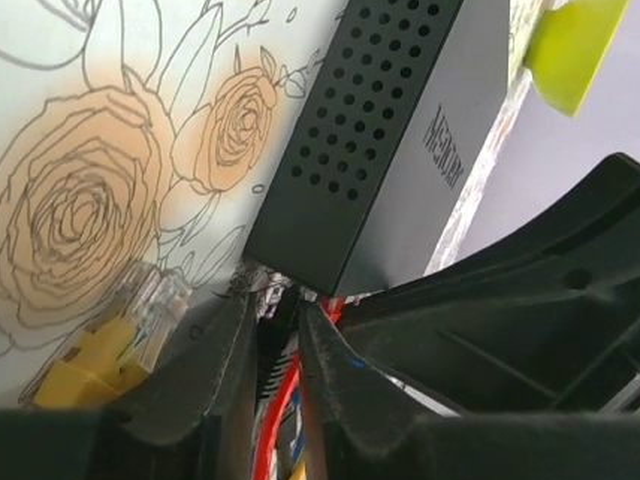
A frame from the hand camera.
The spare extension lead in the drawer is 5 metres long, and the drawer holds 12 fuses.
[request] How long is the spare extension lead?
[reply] The spare extension lead is 5 metres long.
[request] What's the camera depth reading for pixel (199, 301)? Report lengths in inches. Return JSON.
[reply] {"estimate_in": 5}
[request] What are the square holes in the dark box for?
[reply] The holes are round, not square.
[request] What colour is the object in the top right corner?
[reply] It is a bright yellow-green.
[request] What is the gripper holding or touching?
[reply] The gripper's fingers are around a black cable with a ribbed section.
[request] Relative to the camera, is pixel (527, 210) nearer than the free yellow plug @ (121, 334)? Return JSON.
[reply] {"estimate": false}
